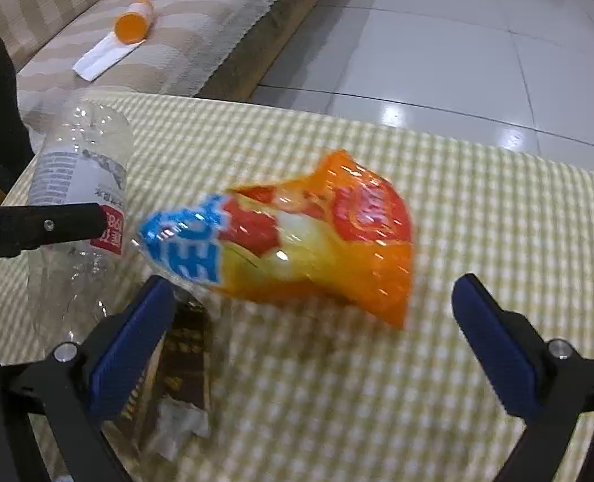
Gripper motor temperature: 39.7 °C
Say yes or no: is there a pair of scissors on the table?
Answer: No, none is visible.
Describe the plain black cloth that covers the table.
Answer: The table covering isn't plain black; it has a pale yellow-green and white checked pattern.
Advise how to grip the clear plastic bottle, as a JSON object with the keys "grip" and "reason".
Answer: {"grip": "close gently around the middle of its sides", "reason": "thin plastic can crumple under too much force"}
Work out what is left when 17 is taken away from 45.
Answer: Taking 17 away from 45 leaves 28.
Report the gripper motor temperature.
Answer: The gripper motor temperature is 39.7 °C.
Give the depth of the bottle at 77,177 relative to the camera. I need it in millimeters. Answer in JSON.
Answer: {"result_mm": 149}
